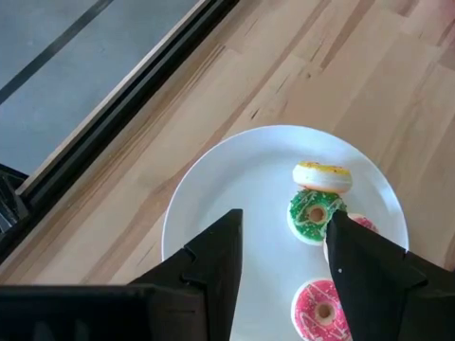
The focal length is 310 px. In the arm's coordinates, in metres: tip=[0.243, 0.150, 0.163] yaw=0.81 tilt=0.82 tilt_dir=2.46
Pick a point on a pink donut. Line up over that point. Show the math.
Pink donut: at (321, 308)
Where the gripper would land: (291, 284)
Error right in the image ~ 0.022 m
Error up in the image ~ -0.019 m
Image right, in the arm's axes = (cos(yaw), sin(yaw)) = (cos(0.81), sin(0.81)) = (0.689, 0.724)
Image up, in the arm's axes = (-sin(yaw), cos(yaw)) = (-0.724, 0.689)
Move = error right * image right + error up * image up = 0.022 * (0.689, 0.724) + (-0.019) * (-0.724, 0.689) = (0.029, 0.003) m
Goal = tip + move = (0.243, 0.150) + (0.029, 0.003) = (0.272, 0.153) m
Length of the move = sqrt(0.029**2 + 0.003**2) = 0.029 m
Lined up before moving (within 0.02 m)? 0.029 >= 0.02, so no
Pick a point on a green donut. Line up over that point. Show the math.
Green donut: at (314, 213)
Where the gripper would land: (291, 284)
Error right in the image ~ 0.022 m
Error up in the image ~ 0.057 m
Image right, in the arm's axes = (cos(yaw), sin(yaw)) = (cos(0.81), sin(0.81)) = (0.689, 0.724)
Image up, in the arm's axes = (-sin(yaw), cos(yaw)) = (-0.724, 0.689)
Move = error right * image right + error up * image up = 0.022 * (0.689, 0.724) + 0.057 * (-0.724, 0.689) = (-0.026, 0.055) m
Goal = tip + move = (0.243, 0.150) + (-0.026, 0.055) = (0.217, 0.205) m
Length of the move = sqrt((-0.026)**2 + 0.055**2) = 0.061 m
Lined up before moving (within 0.02 m)? 0.061 >= 0.02, so no
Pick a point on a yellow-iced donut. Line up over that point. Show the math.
Yellow-iced donut: at (321, 175)
Where the gripper would land: (291, 284)
Error right in the image ~ 0.029 m
Error up in the image ~ 0.083 m
Image right, in the arm's axes = (cos(yaw), sin(yaw)) = (cos(0.81), sin(0.81)) = (0.689, 0.724)
Image up, in the arm's axes = (-sin(yaw), cos(yaw)) = (-0.724, 0.689)
Move = error right * image right + error up * image up = 0.029 * (0.689, 0.724) + 0.083 * (-0.724, 0.689) = (-0.040, 0.078) m
Goal = tip + move = (0.243, 0.150) + (-0.040, 0.078) = (0.203, 0.228) m
Length of the move = sqrt((-0.040)**2 + 0.078**2) = 0.088 m
Lined up before moving (within 0.02 m)? 0.088 >= 0.02, so no
